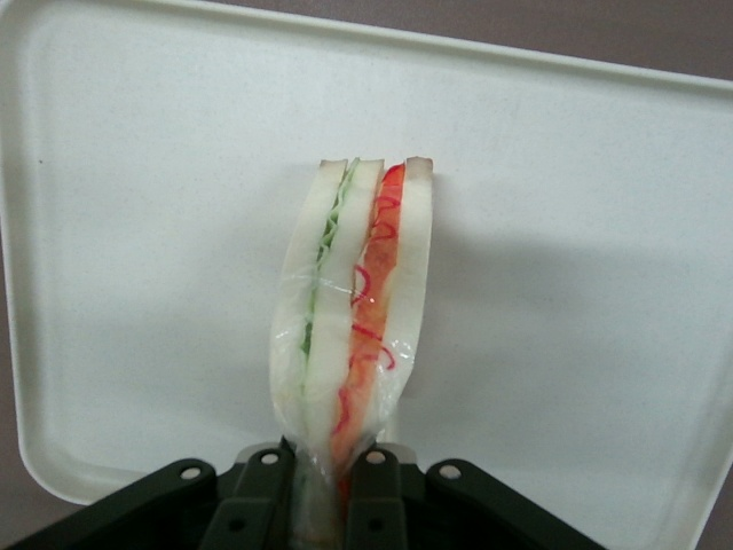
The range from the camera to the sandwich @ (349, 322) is 14.4 cm.
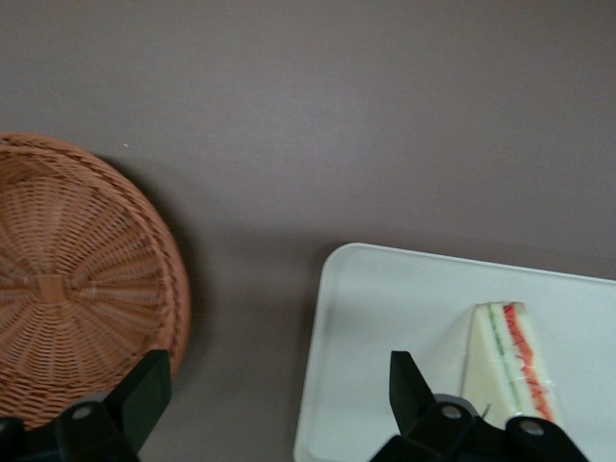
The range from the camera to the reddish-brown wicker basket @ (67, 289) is 37.2 cm.
